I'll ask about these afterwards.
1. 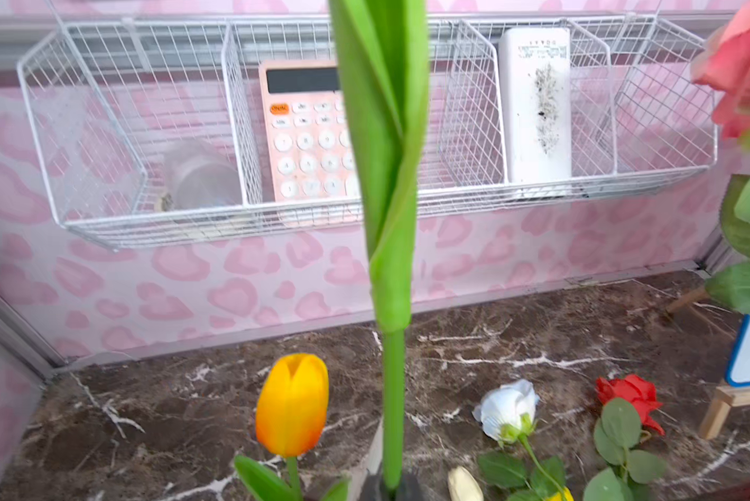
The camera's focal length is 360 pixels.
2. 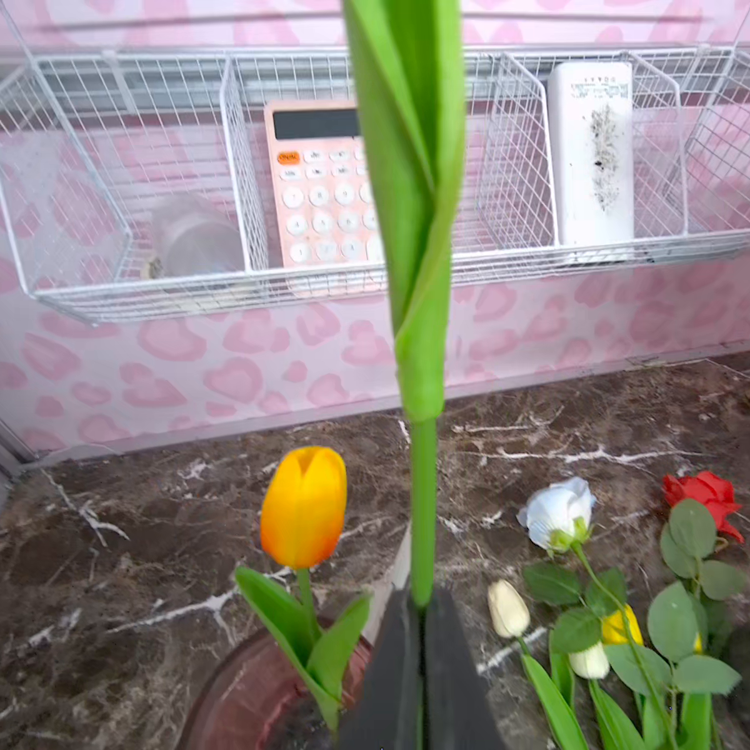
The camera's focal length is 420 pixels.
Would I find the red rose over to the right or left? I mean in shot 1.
right
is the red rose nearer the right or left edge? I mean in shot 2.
right
